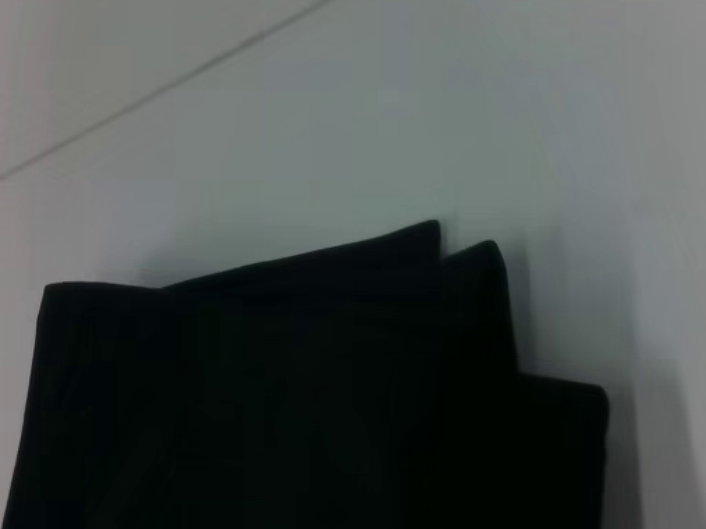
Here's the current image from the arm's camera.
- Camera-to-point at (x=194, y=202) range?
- Estimated at 42.0 cm.
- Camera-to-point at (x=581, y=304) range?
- Estimated at 26.2 cm.
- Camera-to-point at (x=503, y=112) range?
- Estimated at 30.6 cm.
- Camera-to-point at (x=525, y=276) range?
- Estimated at 27.8 cm.
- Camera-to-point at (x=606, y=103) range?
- Estimated at 27.8 cm.
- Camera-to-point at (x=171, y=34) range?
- Estimated at 48.7 cm.
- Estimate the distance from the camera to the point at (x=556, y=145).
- Its depth is about 28.7 cm.
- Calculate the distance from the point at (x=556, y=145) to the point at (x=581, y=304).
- It's about 5.8 cm.
